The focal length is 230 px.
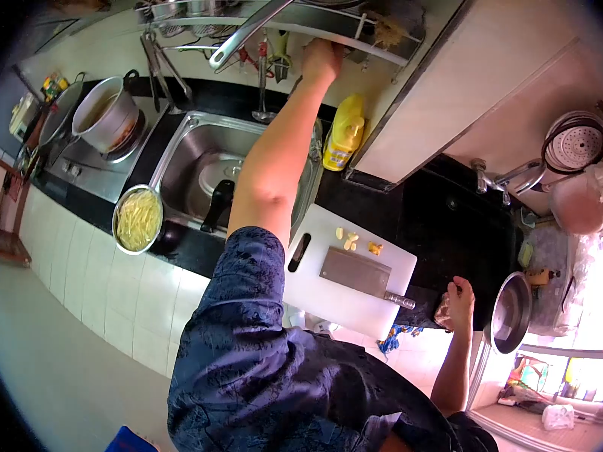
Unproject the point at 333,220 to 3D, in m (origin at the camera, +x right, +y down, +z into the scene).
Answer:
(0.087, -0.015, 0.625)

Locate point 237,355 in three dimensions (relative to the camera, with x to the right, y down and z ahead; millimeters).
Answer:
(-48, 94, 145)

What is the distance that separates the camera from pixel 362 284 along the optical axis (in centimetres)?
59.3

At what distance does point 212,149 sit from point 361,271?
718 millimetres

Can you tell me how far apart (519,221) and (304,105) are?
1.056 m

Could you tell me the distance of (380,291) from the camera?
0.587 meters

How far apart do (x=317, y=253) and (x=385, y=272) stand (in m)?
0.197

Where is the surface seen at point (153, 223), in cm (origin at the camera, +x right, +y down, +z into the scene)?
(-40.3, -0.6, 53.7)

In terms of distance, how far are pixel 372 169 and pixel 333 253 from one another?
245mm

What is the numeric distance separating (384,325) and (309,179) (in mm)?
482

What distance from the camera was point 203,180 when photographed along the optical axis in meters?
0.726

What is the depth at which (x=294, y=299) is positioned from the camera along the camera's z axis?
0.579m

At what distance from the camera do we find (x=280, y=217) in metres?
0.291

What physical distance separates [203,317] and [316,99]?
13.64 inches

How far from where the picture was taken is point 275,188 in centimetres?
29.4

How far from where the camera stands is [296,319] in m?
1.206

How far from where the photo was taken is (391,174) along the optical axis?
0.563 metres

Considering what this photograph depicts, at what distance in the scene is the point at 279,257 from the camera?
245mm
